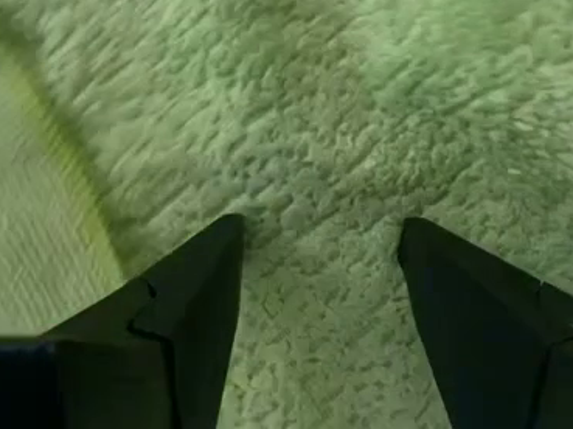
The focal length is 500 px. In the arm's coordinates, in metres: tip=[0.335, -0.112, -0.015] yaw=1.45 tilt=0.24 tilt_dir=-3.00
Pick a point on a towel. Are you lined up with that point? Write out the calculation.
Towel: pixel (316, 205)
Going straight down, the gripper lands at: (334, 236)
Gap right in the picture ≈ -0.004 m
Gap up in the picture ≈ 0.008 m
Picture right, in the arm's axes = (cos(yaw), sin(yaw)) = (cos(1.45), sin(1.45)) = (0.121, 0.993)
Picture up, in the arm's axes = (-sin(yaw), cos(yaw)) = (-0.993, 0.121)
Move = gap right * picture right + gap up * picture up = -0.004 * (0.121, 0.993) + 0.008 * (-0.993, 0.121) = (-0.008, -0.003) m
Target = tip + move = (0.335, -0.112) + (-0.008, -0.003) = (0.327, -0.115) m
Length of the move = sqrt((-0.008)^2 + (-0.003)^2) = 0.009 m
Lined up (within 0.02 m)? 0.009 < 0.02, so yes
